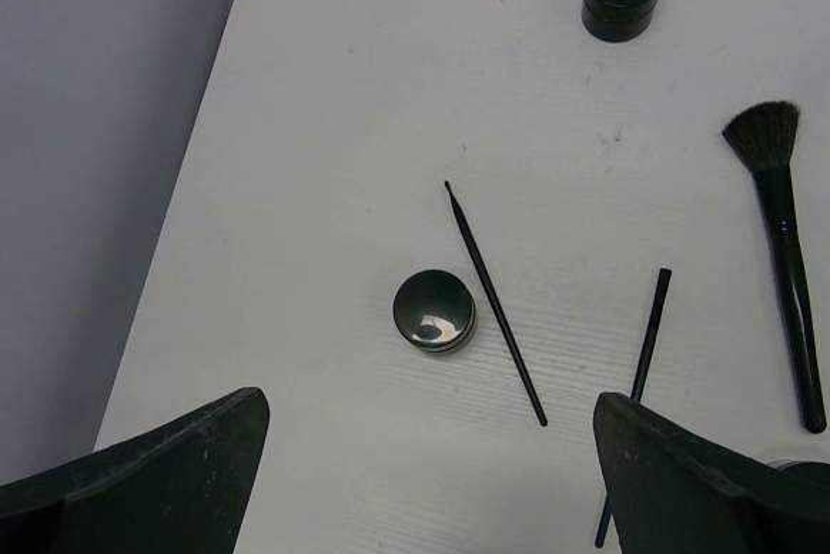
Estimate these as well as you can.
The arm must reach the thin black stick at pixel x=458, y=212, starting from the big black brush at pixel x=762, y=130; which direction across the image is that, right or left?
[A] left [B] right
A
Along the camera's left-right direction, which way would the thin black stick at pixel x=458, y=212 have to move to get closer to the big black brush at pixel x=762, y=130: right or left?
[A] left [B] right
B
